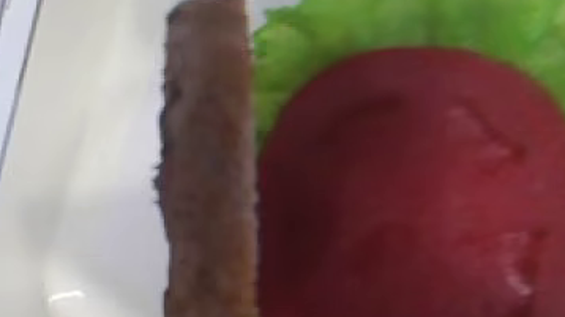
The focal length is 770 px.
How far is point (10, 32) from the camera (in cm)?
27.9
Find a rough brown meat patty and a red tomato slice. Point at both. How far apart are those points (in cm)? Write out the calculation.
Rough brown meat patty: pixel (207, 122), depth ≈ 10.9 cm
Red tomato slice: pixel (428, 190), depth ≈ 15.5 cm
Difference across the image ≈ 4.4 cm
Depth difference = 15.5 - 10.9 = 4.6 cm
Straight-line distance = √(difference across the image² + depth difference²) = √(4.4² + 4.6²) = 6.4 cm
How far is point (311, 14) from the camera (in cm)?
18.1
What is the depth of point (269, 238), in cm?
17.5
